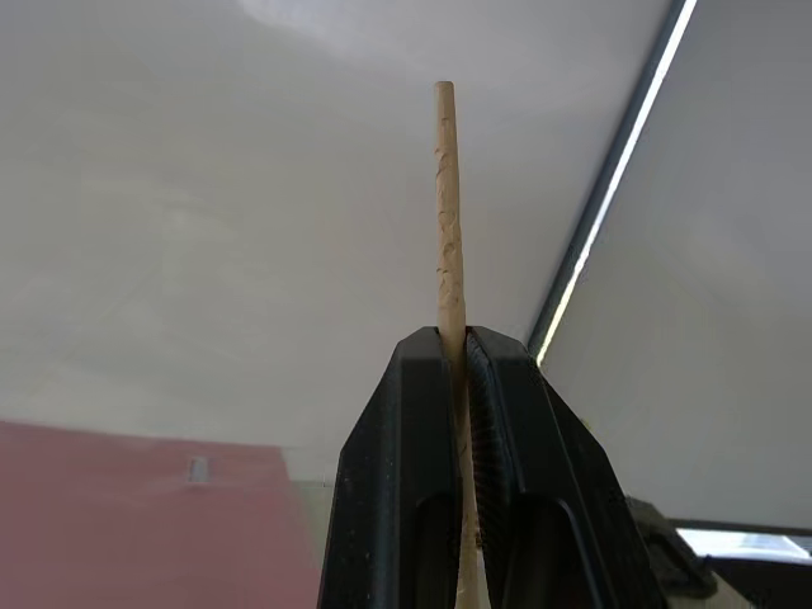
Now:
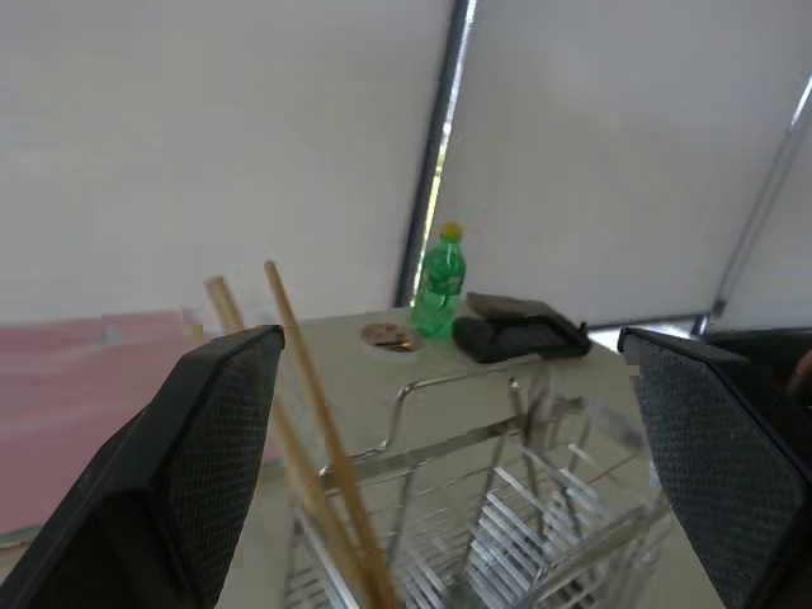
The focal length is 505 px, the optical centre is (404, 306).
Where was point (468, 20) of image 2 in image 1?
[611, 190]
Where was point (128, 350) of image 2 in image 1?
[212, 493]
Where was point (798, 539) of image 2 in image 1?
on the gripper
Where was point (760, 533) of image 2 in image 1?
on the gripper
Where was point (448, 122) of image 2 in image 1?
[572, 283]
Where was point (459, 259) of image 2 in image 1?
hidden
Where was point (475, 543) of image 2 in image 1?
out of view
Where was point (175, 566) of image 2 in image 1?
on the gripper
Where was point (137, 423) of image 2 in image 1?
on the gripper
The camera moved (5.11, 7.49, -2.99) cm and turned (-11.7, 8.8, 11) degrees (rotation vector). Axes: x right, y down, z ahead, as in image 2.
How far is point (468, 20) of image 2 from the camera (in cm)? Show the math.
Match in image 1: (611, 190)
Lens distortion: small
With the camera's turn undone = (611, 190) rotated by (11.7, -8.8, -11) degrees = (501, 51)
Parallax in x = 501 - 468 = 33 px
Pixels from centre = 501 - 404 = 97 px
Depth = (focal length * move right - pixels from centre * move ahead) / parallax = (505 * 5.11 - 97 * (-2.99)) / 33 = (2580.55 - (-290.03)) / 33 = 2870.58 / 33 = 87.0 cm
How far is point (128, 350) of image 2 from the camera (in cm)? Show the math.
Match in image 1: (212, 493)
Lens distortion: small
With the camera's turn undone = (212, 493) rotated by (11.7, -8.8, -11) degrees = (163, 431)
Parallax in y = 431 - 350 = 81 px
Pixels from centre = 431 - 306 = 125 px
Depth = (focal length * move down - pixels from centre * move ahead) / parallax = (505 * 7.49 - 125 * (-2.99)) / 81 = (3782.45 - (-373.75)) / 81 = 4156.2 / 81 = 51.3 cm
